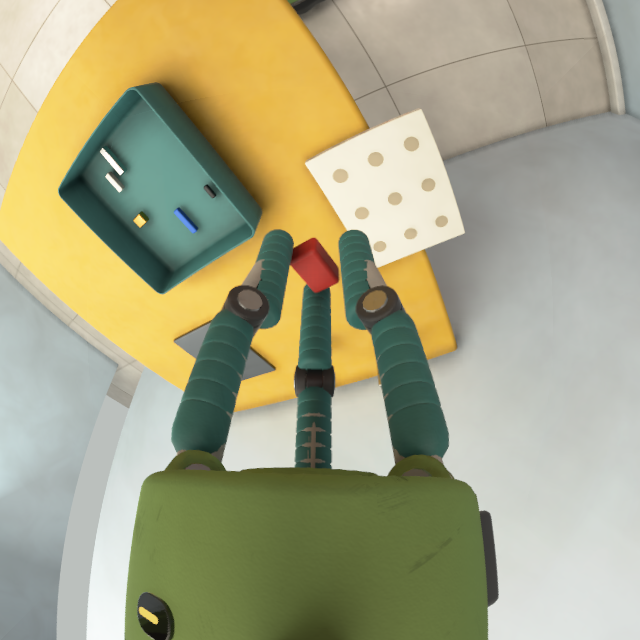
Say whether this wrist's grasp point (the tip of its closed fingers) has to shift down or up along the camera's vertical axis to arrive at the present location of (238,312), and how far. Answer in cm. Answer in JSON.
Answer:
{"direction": "down", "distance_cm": 1.8}

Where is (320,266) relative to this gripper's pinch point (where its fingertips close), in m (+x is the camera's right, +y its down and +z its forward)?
(0.002, -0.003, -0.003)

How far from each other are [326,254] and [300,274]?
0.048 ft

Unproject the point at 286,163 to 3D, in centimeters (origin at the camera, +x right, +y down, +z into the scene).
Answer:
(-3.5, -16.2, 27.7)

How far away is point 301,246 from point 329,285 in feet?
0.07

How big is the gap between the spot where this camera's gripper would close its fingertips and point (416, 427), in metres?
0.09

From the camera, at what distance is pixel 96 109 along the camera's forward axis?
8.03 inches

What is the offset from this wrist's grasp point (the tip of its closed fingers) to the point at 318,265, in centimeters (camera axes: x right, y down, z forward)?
(0.1, -0.3, -0.3)

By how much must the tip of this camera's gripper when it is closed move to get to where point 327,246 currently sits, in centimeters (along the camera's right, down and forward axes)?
(1.1, -7.0, 22.6)

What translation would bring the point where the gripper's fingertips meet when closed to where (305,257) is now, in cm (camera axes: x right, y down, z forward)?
(-0.4, -0.6, -0.6)

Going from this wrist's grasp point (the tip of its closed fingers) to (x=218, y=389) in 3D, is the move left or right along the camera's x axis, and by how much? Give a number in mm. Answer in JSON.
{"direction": "left", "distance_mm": 23}

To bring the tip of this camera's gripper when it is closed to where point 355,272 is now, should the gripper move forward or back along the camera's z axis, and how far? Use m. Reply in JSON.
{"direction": "back", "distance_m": 0.025}

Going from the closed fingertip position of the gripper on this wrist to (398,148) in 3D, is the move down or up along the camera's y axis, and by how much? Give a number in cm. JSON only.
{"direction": "up", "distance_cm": 14.9}

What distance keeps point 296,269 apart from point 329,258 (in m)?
0.02

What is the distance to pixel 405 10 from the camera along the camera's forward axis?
548mm

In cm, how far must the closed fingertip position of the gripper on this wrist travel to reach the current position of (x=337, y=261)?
25.0

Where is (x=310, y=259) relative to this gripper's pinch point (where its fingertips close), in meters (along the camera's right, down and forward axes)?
(-0.002, -0.005, -0.005)

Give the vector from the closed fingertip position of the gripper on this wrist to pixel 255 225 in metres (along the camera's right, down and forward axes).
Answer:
(-0.064, -0.076, 0.159)

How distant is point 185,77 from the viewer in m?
0.20

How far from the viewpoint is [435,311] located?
434mm
